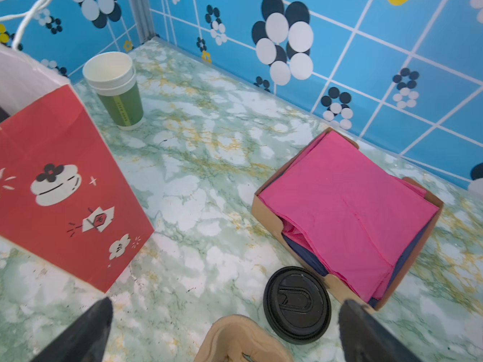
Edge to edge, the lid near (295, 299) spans 88 mm.
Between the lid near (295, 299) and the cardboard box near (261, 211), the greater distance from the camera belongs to the cardboard box.
